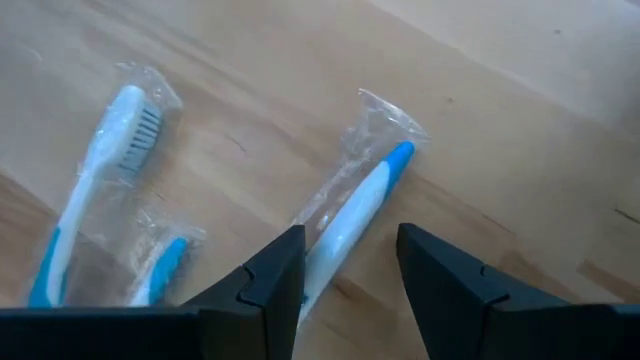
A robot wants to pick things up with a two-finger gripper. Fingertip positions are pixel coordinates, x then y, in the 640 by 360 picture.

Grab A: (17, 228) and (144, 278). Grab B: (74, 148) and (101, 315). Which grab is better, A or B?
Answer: A

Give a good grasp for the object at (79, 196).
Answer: [[72, 181], [136, 210]]

